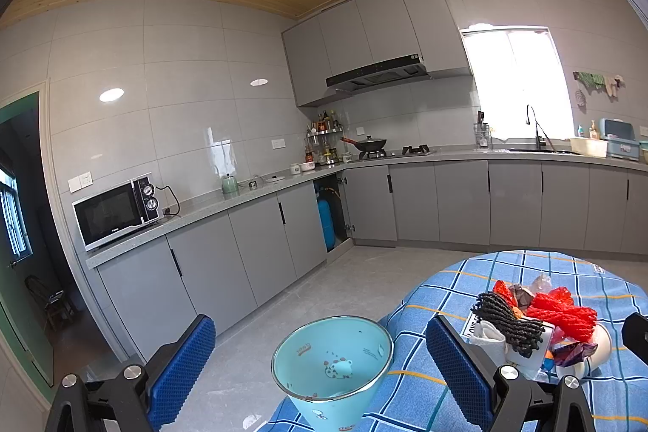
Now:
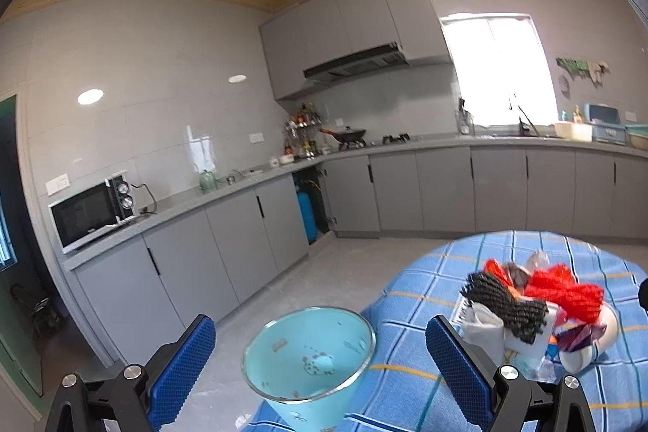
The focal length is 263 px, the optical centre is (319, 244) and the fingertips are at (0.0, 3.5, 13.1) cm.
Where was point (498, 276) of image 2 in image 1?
[505, 297]
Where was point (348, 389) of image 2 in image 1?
[368, 391]
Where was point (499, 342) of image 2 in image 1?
[501, 355]
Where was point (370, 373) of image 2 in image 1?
[388, 378]
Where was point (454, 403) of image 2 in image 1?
[456, 404]
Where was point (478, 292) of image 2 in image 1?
[486, 311]
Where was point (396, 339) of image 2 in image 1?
[412, 349]
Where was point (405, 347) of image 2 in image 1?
[420, 355]
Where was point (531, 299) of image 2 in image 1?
[531, 319]
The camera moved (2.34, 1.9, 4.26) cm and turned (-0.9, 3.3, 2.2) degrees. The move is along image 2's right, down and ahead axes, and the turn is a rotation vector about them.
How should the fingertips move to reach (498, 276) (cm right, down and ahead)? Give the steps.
In image 1: (505, 297)
Lens distortion: too large to triangulate
Estimated depth ≈ 27.1 cm
Right of the camera ≈ 22.3 cm
Down from the camera ≈ 4.0 cm
From the fingertips = (right, down, depth) - fingertips = (22.3, 4.0, 27.1) - (0.0, 3.5, 13.1) = (22.3, 0.5, 14.0) cm
Would the fingertips close on that exact spot? no
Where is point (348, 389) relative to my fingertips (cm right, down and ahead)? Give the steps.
In image 1: (368, 391)
Lens distortion: too large to triangulate
Estimated depth ≈ 31.5 cm
Right of the camera ≈ 3.9 cm
Down from the camera ≈ 19.6 cm
From the fingertips = (right, down, depth) - fingertips = (3.9, 19.6, 31.5) - (0.0, 3.5, 13.1) = (3.9, 16.1, 18.4) cm
Would the fingertips close on that exact spot? no
